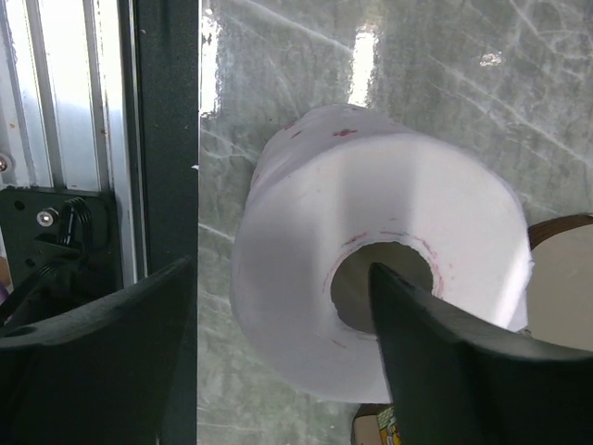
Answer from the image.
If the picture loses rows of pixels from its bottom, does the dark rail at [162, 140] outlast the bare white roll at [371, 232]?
yes
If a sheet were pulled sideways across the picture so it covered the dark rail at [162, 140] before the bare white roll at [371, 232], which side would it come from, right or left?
left
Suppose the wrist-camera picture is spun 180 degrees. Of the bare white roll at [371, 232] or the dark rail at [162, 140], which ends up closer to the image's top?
the bare white roll
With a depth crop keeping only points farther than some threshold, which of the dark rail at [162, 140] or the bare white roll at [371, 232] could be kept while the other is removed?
the dark rail
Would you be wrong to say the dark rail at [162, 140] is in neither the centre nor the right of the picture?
no
